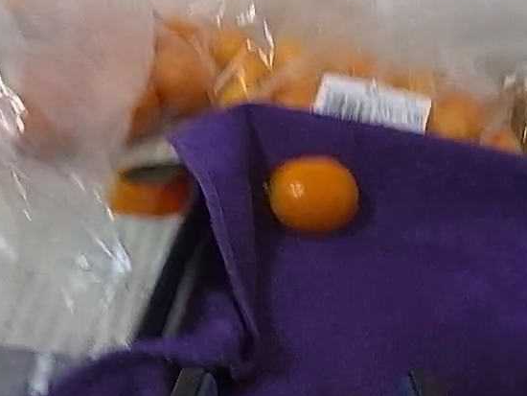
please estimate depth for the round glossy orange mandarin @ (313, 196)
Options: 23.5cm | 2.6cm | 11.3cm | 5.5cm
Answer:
23.5cm
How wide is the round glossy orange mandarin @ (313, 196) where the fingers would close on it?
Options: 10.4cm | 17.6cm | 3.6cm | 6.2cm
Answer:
3.6cm
